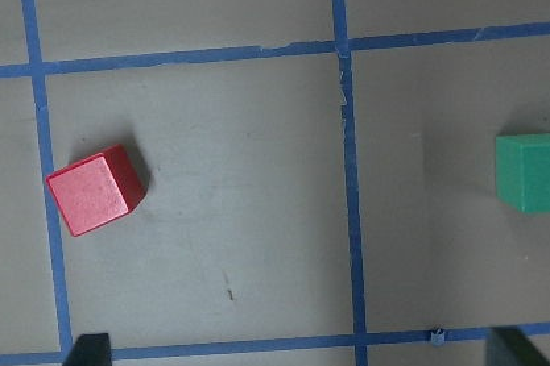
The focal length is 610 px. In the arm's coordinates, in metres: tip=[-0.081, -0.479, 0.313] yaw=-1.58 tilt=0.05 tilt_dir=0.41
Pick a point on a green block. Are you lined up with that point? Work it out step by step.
Green block: at (542, 174)
Where the gripper would land: (274, 170)
Gap right in the picture ≈ 0.187 m
Gap up in the picture ≈ 0.001 m
Picture right, in the arm's axes = (cos(yaw), sin(yaw)) = (cos(-1.58), sin(-1.58)) = (-0.009, -1.000)
Picture up, in the arm's axes = (-sin(yaw), cos(yaw)) = (1.000, -0.009)
Move = gap right × picture right + gap up × picture up = 0.187 × (-0.009, -1.000) + 0.001 × (1.000, -0.009) = (-0.001, -0.187) m
New position = tip + move = (-0.081, -0.479) + (-0.001, -0.187) = (-0.082, -0.666) m
Length of the move = √((-0.001)² + (-0.187)²) = 0.187 m
Lined up (within 0.02 m)? 0.187 ≥ 0.02, so no
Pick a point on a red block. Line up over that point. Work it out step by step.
Red block: at (95, 188)
Where the gripper would land: (274, 170)
Gap right in the picture ≈ -0.129 m
Gap up in the picture ≈ -0.004 m
Picture right, in the arm's axes = (cos(yaw), sin(yaw)) = (cos(-1.58), sin(-1.58)) = (-0.009, -1.000)
Picture up, in the arm's axes = (-sin(yaw), cos(yaw)) = (1.000, -0.009)
Move = gap right × picture right + gap up × picture up = -0.129 × (-0.009, -1.000) + (-0.004) × (1.000, -0.009) = (-0.003, 0.129) m
New position = tip + move = (-0.081, -0.479) + (-0.003, 0.129) = (-0.084, -0.350) m
Length of the move = √((-0.003)² + 0.129²) = 0.129 m
Lined up before the move (within 0.02 m)? 0.129 ≥ 0.02, so no
